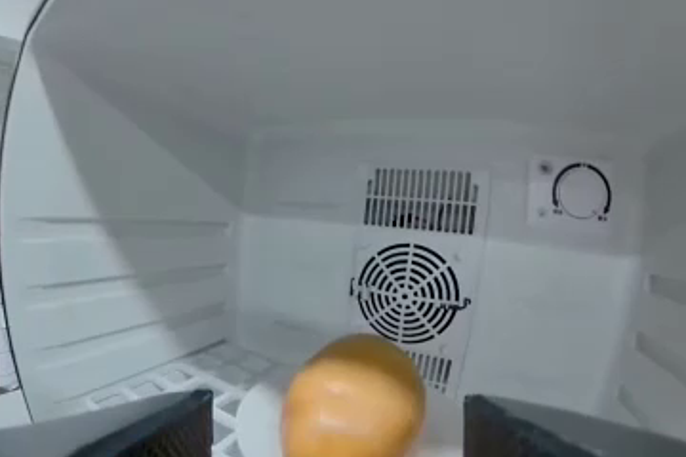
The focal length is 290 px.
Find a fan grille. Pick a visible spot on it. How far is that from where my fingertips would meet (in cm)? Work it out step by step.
Where the fingertips would meet: at (306, 392), depth ≈ 10.7 cm
Fan grille: at (420, 288), depth ≈ 22.9 cm
Forward = object depth - fingertip depth = 22.9 - 10.7 = 12.2 cm
Right of the fingertips ≈ 8.5 cm
Down from the fingertips ≈ -2.7 cm
Distance = sqrt(forward^2 + right^2 + down^2) = sqrt(12.2^2 + 8.5^2 + (-2.7)^2) = 15.1 cm
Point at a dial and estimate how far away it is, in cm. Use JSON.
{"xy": [582, 189], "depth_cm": 17.4}
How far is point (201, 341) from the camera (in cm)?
26.5
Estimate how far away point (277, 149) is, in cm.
27.0
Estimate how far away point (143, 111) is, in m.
0.193
